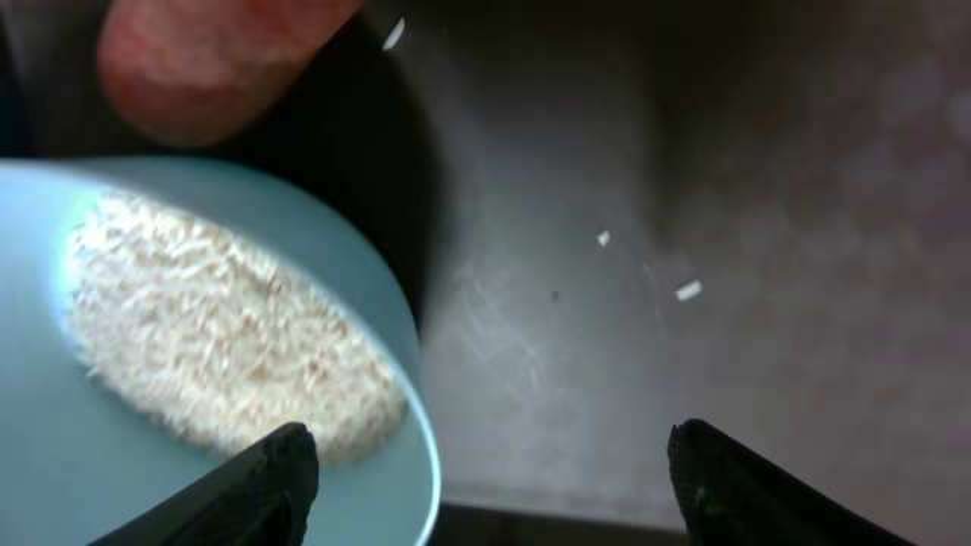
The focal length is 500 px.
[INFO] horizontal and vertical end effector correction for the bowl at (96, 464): 0.107 m to the left / 0.034 m down
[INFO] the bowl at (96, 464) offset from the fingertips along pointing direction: 0.026 m
